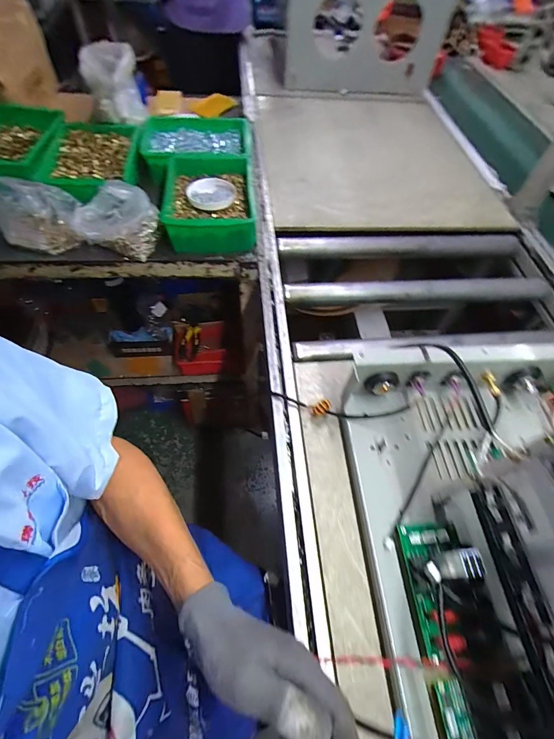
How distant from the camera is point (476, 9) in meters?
1.53

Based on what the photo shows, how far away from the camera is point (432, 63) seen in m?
1.12

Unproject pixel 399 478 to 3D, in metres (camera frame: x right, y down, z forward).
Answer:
(0.166, 0.148, 0.457)

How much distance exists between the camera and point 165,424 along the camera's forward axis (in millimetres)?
1255

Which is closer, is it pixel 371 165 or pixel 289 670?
pixel 289 670

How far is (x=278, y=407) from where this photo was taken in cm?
52.8

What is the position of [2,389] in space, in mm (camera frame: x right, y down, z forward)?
(-196, 15, 243)

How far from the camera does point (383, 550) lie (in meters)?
0.41

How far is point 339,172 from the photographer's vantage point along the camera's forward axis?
2.955 ft

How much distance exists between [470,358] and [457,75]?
60.10 inches

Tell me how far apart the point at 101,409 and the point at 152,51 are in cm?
191.6

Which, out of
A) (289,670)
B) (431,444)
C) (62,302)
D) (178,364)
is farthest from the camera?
(62,302)

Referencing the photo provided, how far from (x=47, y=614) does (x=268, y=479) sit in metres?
0.92

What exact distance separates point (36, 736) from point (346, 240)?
33.83 inches

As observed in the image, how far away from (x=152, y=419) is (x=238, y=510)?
17.84 inches

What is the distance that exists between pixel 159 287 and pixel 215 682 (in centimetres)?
98.2

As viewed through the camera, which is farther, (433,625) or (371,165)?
(371,165)

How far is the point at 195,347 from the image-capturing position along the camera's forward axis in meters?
0.93

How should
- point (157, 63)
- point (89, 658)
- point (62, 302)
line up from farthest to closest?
point (157, 63) → point (62, 302) → point (89, 658)

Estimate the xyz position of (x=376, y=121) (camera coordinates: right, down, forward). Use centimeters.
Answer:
(28.0, -69.2, 98.1)

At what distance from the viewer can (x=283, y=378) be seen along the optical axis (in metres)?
0.57

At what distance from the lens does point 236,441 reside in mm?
1258
